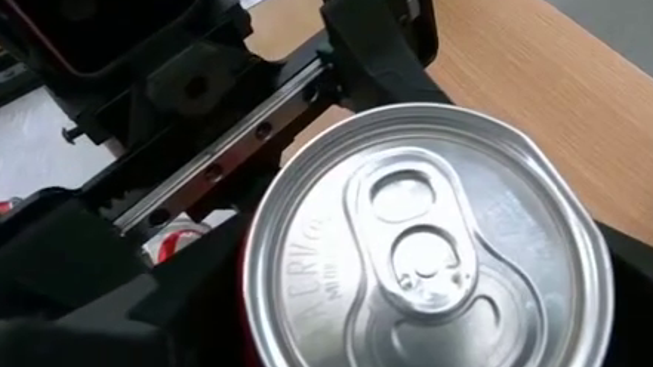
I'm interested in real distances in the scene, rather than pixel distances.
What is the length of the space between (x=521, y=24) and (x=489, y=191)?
234mm

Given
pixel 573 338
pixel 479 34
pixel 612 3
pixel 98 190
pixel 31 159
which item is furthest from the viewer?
pixel 612 3

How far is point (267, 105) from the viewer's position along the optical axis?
156mm

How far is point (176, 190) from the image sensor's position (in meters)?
0.143

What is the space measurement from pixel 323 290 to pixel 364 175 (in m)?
0.020

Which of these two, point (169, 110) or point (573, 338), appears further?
point (169, 110)

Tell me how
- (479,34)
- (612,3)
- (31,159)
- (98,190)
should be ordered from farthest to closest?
(612,3) > (31,159) > (479,34) > (98,190)

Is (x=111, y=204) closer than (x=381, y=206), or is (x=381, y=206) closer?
(x=381, y=206)

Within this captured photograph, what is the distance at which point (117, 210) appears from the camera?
135 mm

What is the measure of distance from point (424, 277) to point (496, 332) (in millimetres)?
13

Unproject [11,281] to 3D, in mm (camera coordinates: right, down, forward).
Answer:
(-69, 21, 112)

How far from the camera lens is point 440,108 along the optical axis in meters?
0.085

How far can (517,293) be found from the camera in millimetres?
73

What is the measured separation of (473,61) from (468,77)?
13 mm

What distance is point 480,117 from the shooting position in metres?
0.085

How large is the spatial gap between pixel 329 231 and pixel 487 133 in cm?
3.3

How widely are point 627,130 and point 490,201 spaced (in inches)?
7.80

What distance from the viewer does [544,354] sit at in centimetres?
6.9

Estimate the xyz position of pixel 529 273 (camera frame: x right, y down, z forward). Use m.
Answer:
(0.032, 0.014, 0.074)

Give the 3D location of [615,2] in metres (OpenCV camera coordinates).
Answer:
(0.917, -0.576, 1.423)

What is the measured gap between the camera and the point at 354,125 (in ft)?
0.273

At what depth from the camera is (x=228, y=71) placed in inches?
5.72
